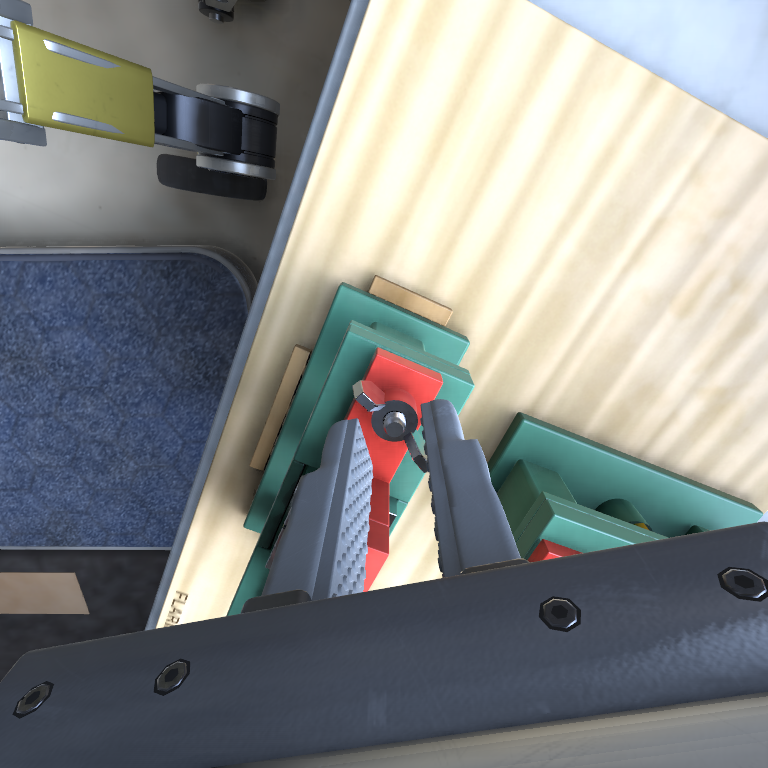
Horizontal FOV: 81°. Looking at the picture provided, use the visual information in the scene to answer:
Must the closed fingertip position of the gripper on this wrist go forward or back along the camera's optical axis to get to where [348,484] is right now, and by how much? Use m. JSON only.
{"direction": "back", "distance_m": 0.036}

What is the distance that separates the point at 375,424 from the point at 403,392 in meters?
0.016

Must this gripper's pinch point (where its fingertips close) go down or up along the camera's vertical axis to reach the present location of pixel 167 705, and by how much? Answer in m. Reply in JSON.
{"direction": "down", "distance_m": 0.022}

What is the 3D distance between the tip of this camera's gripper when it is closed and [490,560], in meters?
0.076

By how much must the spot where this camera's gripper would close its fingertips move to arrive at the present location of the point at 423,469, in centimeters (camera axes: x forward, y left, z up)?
(0.6, -1.0, -1.3)

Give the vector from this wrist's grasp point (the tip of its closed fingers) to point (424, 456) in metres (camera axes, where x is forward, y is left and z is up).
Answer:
(0.006, -0.010, -0.008)

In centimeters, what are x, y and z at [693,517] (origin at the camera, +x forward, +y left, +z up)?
(29.3, -20.4, -8.8)

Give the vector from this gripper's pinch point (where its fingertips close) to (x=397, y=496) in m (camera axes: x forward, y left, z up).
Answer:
(0.049, -0.002, -0.033)

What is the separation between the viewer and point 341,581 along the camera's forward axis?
0.091m

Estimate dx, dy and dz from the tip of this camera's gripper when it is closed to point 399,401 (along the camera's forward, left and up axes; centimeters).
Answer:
(0.7, -0.2, 1.1)

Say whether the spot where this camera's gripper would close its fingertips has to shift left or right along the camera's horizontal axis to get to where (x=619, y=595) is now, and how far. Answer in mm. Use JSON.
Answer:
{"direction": "right", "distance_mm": 24}

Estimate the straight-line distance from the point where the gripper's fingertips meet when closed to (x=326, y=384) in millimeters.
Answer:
43

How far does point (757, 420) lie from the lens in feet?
0.913

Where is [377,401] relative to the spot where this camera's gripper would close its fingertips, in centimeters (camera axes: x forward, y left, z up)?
(0.1, 0.6, 1.2)

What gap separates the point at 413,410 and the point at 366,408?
0.064 ft

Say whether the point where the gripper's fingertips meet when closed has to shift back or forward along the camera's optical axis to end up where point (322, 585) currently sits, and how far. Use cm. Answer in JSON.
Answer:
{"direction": "back", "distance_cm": 6.7}

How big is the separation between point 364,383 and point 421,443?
3.2cm

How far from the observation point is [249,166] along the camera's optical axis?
1.805 feet

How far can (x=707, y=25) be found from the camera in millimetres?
212

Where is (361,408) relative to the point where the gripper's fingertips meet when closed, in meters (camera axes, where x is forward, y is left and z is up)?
(0.022, 0.013, 0.008)
